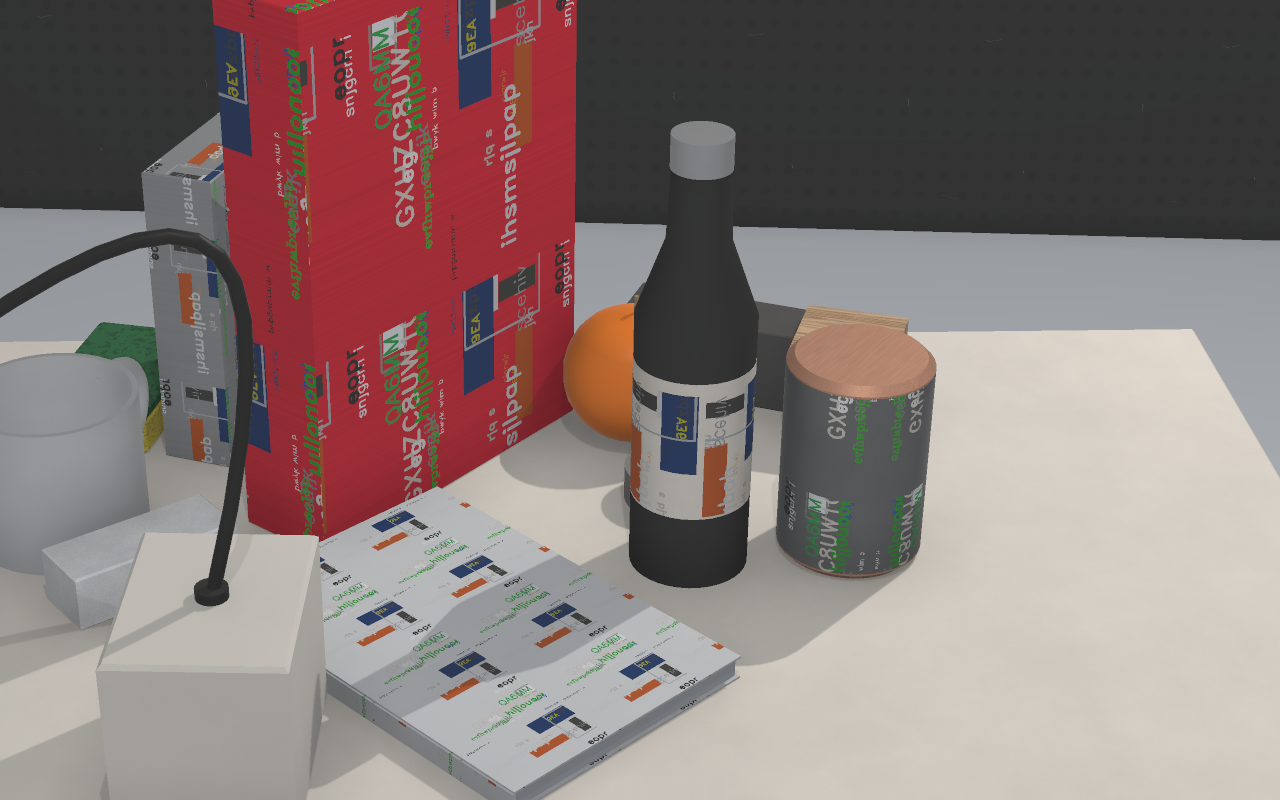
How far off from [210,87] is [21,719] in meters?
2.70

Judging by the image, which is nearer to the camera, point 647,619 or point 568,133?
point 647,619

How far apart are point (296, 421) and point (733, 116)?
8.443 ft

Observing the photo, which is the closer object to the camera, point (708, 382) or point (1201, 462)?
point (708, 382)

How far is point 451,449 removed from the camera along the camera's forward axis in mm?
1246

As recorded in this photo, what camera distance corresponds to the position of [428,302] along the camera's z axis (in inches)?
46.90

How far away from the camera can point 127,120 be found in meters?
3.69

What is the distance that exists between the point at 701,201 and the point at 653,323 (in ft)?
0.21

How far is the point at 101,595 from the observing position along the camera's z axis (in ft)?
3.70

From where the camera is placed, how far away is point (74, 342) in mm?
1389

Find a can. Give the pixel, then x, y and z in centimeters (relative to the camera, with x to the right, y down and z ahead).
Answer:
(854, 449), at (10.4, 2.4, 114.3)

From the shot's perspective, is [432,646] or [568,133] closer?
[432,646]

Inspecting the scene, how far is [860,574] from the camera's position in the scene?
3.863 ft

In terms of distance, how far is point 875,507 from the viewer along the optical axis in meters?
1.16

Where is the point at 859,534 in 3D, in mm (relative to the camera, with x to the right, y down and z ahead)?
(109, 67, 1166)

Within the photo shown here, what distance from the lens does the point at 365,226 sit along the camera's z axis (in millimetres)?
1133

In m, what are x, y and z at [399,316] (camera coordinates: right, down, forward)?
(-0.120, -0.042, 1.176)

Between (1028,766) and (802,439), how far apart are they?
0.20 meters

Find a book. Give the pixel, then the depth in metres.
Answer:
(499,649), 1.101 metres
